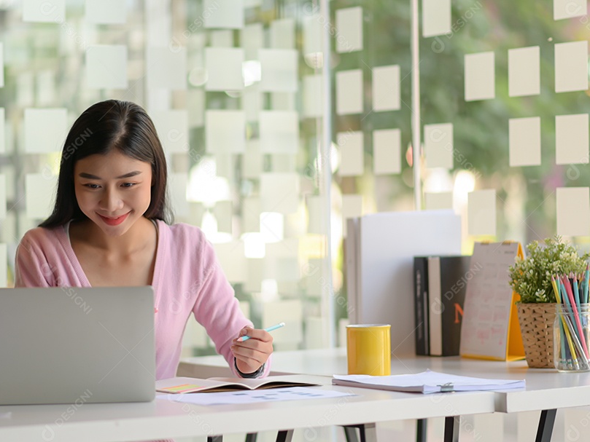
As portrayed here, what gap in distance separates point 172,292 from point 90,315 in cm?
68

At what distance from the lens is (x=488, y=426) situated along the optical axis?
3058 millimetres

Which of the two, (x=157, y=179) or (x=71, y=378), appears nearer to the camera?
(x=71, y=378)

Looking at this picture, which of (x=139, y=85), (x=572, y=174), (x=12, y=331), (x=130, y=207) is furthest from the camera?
(x=139, y=85)

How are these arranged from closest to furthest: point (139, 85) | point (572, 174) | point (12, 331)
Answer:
1. point (12, 331)
2. point (572, 174)
3. point (139, 85)

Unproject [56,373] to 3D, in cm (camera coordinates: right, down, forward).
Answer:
(-37, 24, 144)

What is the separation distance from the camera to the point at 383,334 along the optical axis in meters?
1.89

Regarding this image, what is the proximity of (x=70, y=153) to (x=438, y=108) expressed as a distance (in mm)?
1762

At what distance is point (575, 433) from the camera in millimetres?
2807

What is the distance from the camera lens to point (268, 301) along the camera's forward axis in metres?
3.75

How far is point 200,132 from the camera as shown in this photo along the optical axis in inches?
142

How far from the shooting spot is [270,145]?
378 cm

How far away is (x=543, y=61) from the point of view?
294 cm

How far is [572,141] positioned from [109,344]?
1820 millimetres

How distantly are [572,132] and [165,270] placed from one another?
136cm

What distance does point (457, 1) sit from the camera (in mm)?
3325

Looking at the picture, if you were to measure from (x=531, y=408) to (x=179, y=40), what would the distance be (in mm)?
2319

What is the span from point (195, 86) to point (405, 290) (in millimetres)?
1397

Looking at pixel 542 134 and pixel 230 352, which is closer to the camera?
pixel 230 352

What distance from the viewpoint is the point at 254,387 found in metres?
1.63

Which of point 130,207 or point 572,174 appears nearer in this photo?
point 130,207

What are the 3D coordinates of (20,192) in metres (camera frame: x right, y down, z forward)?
(-0.94, -0.10, 3.20)

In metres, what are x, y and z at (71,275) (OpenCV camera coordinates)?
(-0.49, 0.12, 2.03)
